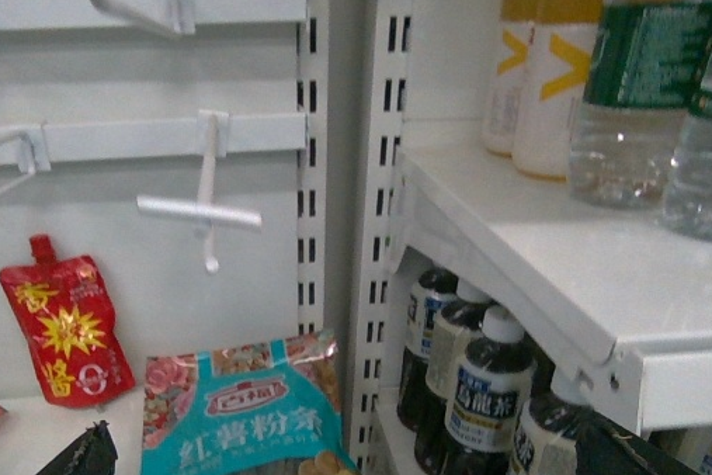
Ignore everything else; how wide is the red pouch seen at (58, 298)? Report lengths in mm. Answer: approximately 87 millimetres
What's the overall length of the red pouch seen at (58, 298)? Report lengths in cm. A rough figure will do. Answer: approximately 17 centimetres
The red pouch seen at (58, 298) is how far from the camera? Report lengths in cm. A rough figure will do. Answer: approximately 53 centimetres
